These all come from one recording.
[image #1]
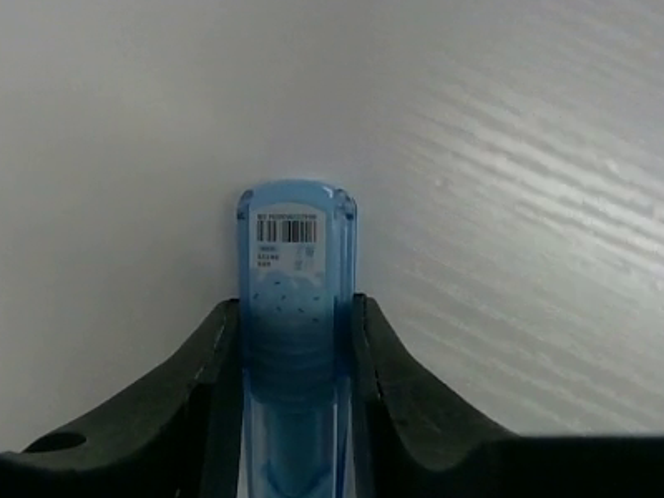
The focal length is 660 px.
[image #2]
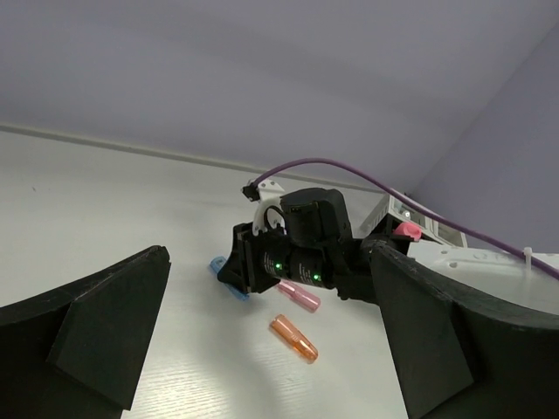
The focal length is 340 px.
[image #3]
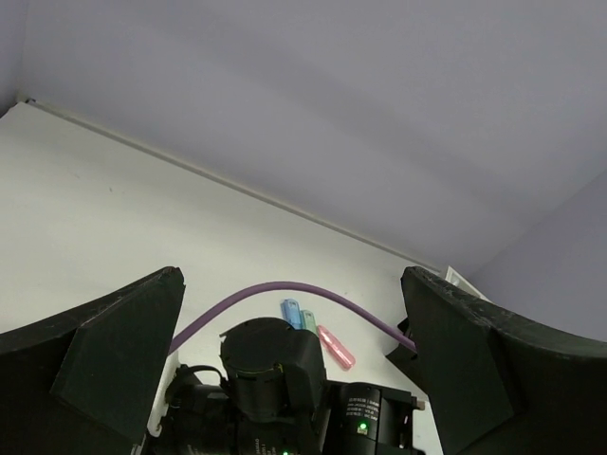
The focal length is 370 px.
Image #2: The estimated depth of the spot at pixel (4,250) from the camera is 43.4 cm.
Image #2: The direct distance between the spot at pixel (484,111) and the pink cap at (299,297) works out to 75.2 cm.
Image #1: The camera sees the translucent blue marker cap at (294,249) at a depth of 13.2 cm.
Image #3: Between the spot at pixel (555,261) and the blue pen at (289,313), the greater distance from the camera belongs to the spot at pixel (555,261).
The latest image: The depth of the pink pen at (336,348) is 60.8 cm.
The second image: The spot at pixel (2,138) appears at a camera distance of 56.4 cm.
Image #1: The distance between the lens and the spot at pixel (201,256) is 15.0 cm.
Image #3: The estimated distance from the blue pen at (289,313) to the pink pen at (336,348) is 9.6 cm.
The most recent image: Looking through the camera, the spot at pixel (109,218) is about 55.1 cm away.
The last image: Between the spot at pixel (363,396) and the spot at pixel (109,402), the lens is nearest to the spot at pixel (109,402).
